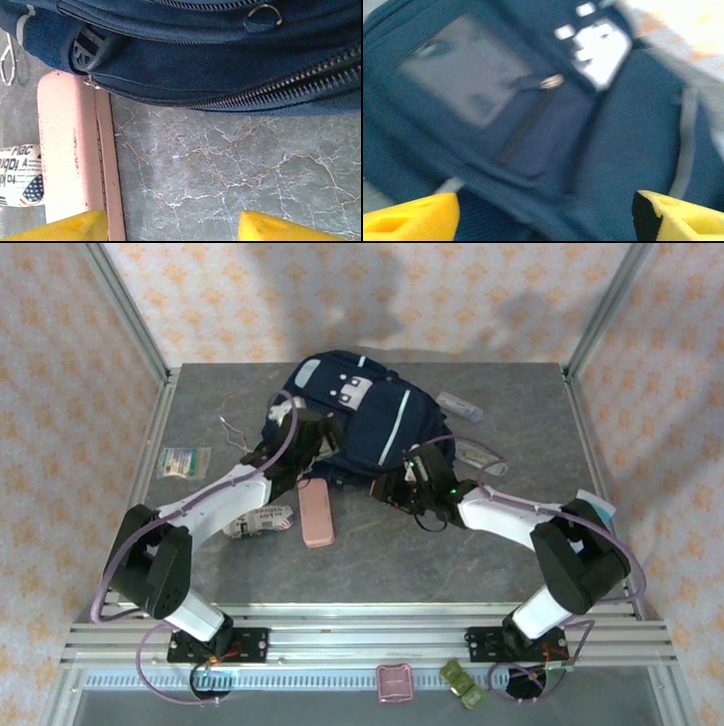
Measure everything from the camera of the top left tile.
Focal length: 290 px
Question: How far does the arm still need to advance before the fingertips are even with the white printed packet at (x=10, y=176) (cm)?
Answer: 15.4 cm

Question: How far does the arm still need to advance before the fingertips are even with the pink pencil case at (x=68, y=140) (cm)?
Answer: 11.6 cm

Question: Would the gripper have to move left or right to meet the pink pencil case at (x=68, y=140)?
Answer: Left

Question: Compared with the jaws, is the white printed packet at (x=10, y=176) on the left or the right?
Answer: Left

